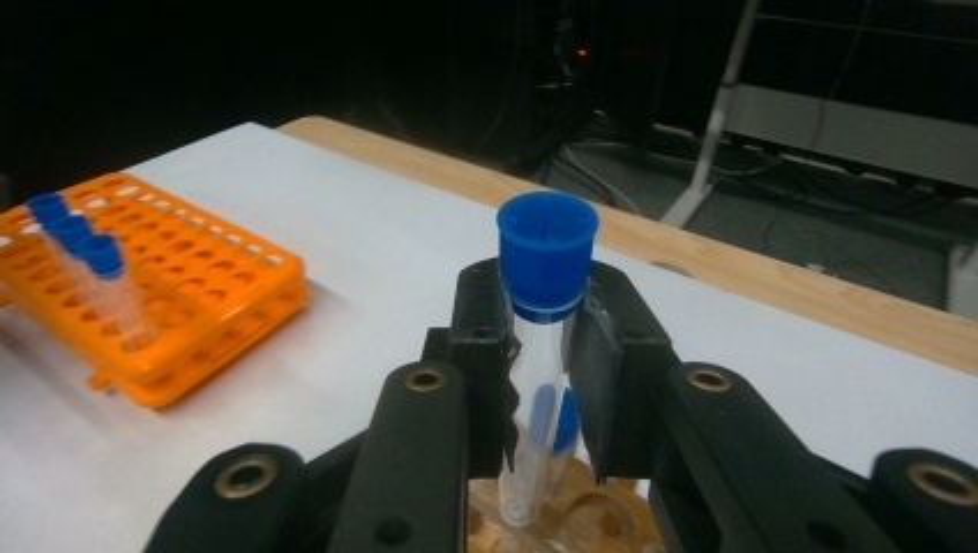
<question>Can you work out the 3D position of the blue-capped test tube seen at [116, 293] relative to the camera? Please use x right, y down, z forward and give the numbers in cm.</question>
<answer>(-19.0, 0.9, 25.5)</answer>
